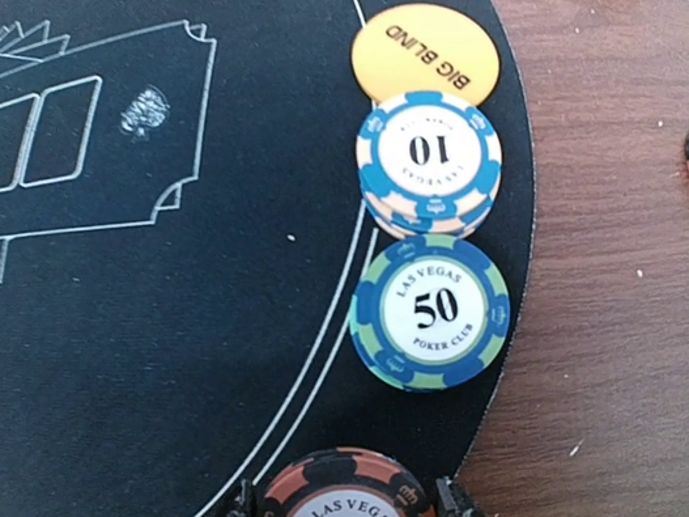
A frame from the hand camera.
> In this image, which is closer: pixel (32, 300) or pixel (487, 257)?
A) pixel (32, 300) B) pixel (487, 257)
B
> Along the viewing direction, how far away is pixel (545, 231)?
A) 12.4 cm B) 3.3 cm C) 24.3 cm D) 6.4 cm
A
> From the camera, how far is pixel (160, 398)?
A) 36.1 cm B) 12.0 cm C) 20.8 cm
B
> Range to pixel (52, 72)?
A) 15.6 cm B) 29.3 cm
A
